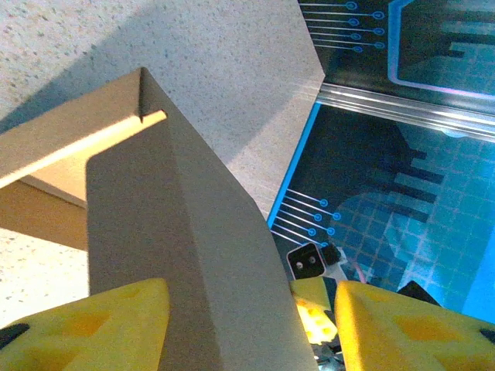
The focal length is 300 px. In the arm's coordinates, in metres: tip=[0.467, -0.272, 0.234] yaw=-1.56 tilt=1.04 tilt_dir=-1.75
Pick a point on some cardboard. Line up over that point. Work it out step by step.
Cardboard: pixel (155, 224)
Going straight down, the gripper lands at: (14, 165)
Error right in the image: about 0.013 m
Error up in the image: about -0.008 m
Image right, in the arm's axes = (cos(yaw), sin(yaw)) = (cos(-1.56), sin(-1.56)) = (0.011, -1.000)
Image up, in the arm's axes = (-sin(yaw), cos(yaw)) = (1.000, 0.011)
Move = error right * image right + error up * image up = 0.013 * (0.011, -1.000) + (-0.008) * (1.000, 0.011) = (-0.008, -0.013) m
New position = tip + move = (0.467, -0.272) + (-0.008, -0.013) = (0.459, -0.285) m
Length of the move = sqrt((-0.008)^2 + (-0.013)^2) = 0.015 m
Lined up before the move (within 0.02 m)? 0.015 < 0.02, so yes
